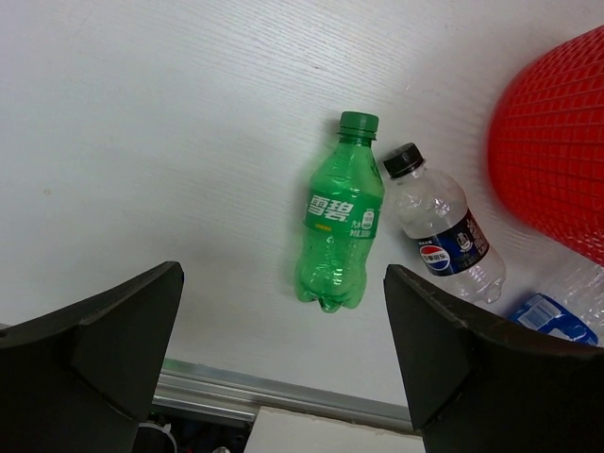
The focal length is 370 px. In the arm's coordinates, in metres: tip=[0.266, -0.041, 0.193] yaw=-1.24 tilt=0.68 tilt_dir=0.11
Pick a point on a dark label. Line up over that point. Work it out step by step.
Dark label: at (449, 252)
Where the gripper would land: (254, 203)
Offset right in the image ~ 0.156 m
Offset up in the image ~ -0.037 m
Image right, in the arm's axes = (cos(yaw), sin(yaw)) = (cos(-1.24), sin(-1.24)) = (0.325, -0.946)
Image up, in the arm's axes = (-sin(yaw), cos(yaw)) = (0.946, 0.325)
Move = offset right * image right + offset up * image up = 0.156 * (0.325, -0.946) + (-0.037) * (0.946, 0.325) = (0.016, -0.160) m
Goal = tip + move = (0.266, -0.041) + (0.016, -0.160) = (0.282, -0.201) m
Length of the move = sqrt(0.016**2 + (-0.160)**2) = 0.161 m
Lined up before the move (within 0.02 m)? 0.161 >= 0.02, so no
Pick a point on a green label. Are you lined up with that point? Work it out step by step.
Green label: at (349, 214)
Where the gripper would land: (254, 203)
Offset right in the image ~ 0.067 m
Offset up in the image ~ -0.001 m
Image right, in the arm's axes = (cos(yaw), sin(yaw)) = (cos(-1.24), sin(-1.24)) = (0.325, -0.946)
Image up, in the arm's axes = (-sin(yaw), cos(yaw)) = (0.946, 0.325)
Move = offset right * image right + offset up * image up = 0.067 * (0.325, -0.946) + (-0.001) * (0.946, 0.325) = (0.021, -0.064) m
Goal = tip + move = (0.266, -0.041) + (0.021, -0.064) = (0.287, -0.105) m
Length of the move = sqrt(0.021**2 + (-0.064)**2) = 0.067 m
Lined up (within 0.02 m)? 0.067 >= 0.02, so no
